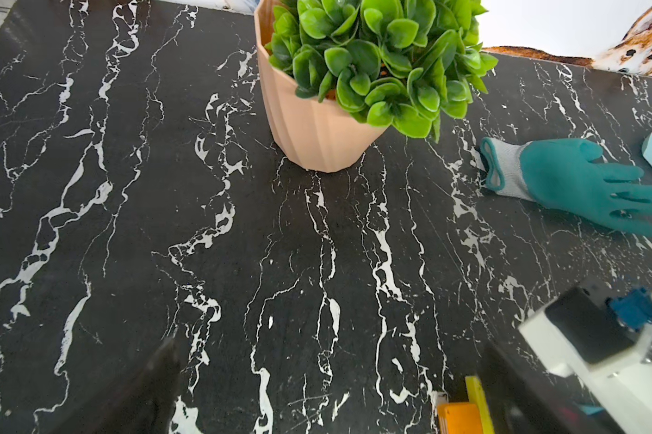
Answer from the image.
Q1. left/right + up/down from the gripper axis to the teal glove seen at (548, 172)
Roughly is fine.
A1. The gripper should go 24 centimeters right and 6 centimeters down.

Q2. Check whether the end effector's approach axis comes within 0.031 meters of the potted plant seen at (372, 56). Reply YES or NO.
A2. NO.

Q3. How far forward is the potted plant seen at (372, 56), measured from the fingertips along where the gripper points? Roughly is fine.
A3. Roughly 12 centimeters ahead of the tips.

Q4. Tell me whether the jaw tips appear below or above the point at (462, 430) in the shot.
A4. The jaw tips appear above the point at (462, 430) in the shot.

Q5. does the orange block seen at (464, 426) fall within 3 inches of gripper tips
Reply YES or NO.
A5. NO.

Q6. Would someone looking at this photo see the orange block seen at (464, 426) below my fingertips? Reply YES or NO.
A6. YES.

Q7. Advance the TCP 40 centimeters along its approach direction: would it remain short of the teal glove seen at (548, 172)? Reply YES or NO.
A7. NO.

